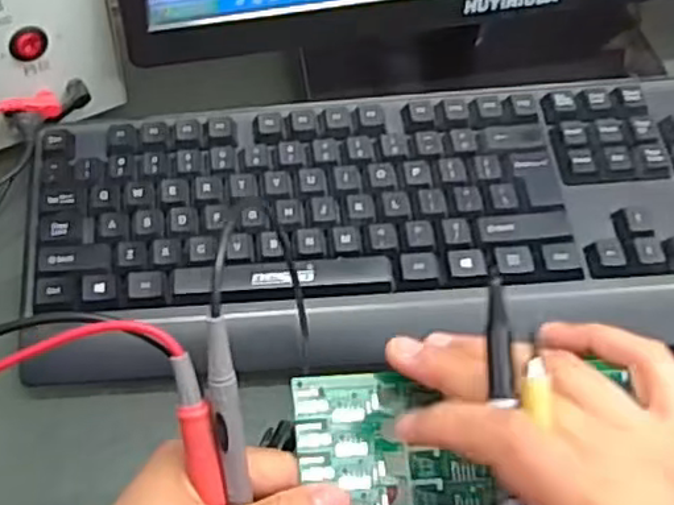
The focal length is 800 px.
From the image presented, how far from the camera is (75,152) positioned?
1.473 feet

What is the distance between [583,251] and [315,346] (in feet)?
0.49

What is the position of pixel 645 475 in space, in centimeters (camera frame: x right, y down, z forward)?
(9.2, 6.9, 26.2)

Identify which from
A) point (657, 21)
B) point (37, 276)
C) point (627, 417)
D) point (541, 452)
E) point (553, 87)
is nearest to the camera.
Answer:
point (541, 452)

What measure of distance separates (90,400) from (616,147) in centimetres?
31.7

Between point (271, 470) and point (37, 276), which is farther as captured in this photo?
point (37, 276)

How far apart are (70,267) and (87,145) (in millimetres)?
84

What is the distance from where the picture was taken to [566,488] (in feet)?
0.83

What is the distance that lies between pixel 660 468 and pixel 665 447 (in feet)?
0.04

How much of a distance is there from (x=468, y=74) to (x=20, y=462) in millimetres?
387

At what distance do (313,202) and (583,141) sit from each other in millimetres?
153

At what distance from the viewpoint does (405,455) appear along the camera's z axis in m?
0.32

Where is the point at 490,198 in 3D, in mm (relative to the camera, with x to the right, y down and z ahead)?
(78, -28, 451)

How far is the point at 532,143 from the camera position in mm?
471

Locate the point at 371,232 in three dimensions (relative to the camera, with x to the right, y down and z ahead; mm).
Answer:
(16, -10, 433)

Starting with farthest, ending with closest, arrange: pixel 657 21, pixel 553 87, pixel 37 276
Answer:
pixel 657 21 > pixel 553 87 > pixel 37 276

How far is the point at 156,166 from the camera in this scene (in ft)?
1.45

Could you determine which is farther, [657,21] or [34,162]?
[657,21]

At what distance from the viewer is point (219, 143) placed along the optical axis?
0.46 m

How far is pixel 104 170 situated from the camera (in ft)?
1.44

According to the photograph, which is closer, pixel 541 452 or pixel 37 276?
pixel 541 452

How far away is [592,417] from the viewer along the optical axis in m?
0.28

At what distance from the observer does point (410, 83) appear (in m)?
0.60
